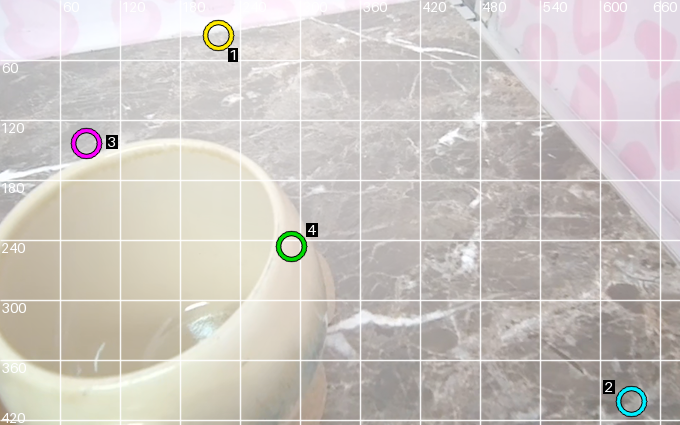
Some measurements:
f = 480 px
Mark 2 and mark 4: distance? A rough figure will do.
16 centimetres
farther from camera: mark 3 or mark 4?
Mark 3
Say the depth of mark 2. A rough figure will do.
20 centimetres
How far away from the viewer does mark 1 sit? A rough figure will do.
41 centimetres
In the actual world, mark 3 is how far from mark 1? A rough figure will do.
14 centimetres
